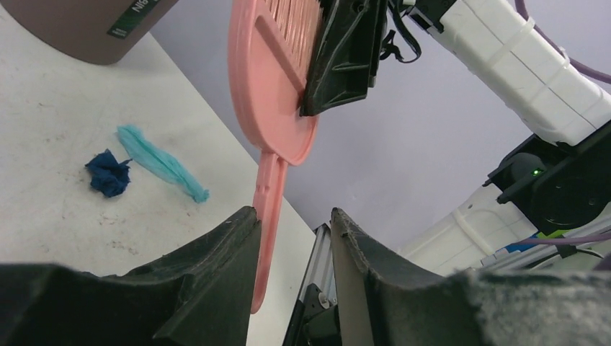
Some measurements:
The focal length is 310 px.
From the end effector fingertips to the pink hand brush it is 0.083 meters.
